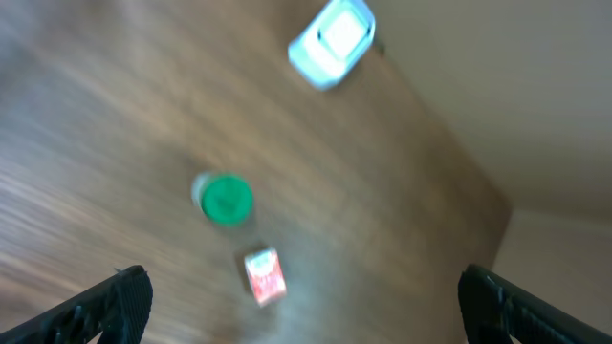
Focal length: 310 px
Picture a shutter sliding down over the image from the top. Which gets covered first: the red wrapper at (264, 272) or the green lid at (226, 202)? The green lid.
Which side of the gripper, from the camera's view, would a correct description put the red wrapper at (264, 272) on, right or left? Left.
